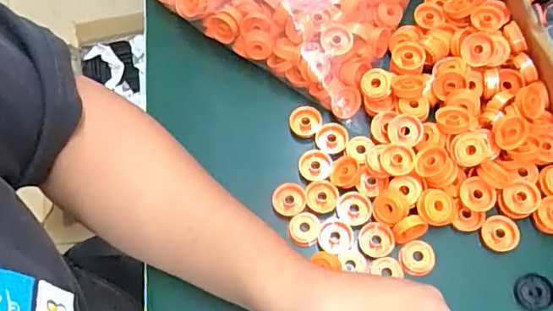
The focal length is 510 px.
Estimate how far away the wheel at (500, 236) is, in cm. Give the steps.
Edges: (479, 233), (520, 233)
Physical size ≈ 3.0 cm
Size in the image = 520 − 479 = 41 px
Distance from the camera = focal length × physical size / size in the image = 510 × 3.0 / 41 = 37.3 cm
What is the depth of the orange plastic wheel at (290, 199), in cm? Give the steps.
Edges: (271, 199), (305, 199)
Physical size ≈ 2.6 cm
Size in the image = 305 − 271 = 34 px
Distance from the camera = focal length × physical size / size in the image = 510 × 2.6 / 34 = 39.0 cm
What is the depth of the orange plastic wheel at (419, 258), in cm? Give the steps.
Edges: (398, 258), (435, 258)
Physical size ≈ 2.7 cm
Size in the image = 435 − 398 = 37 px
Distance from the camera = focal length × physical size / size in the image = 510 × 2.7 / 37 = 37.2 cm
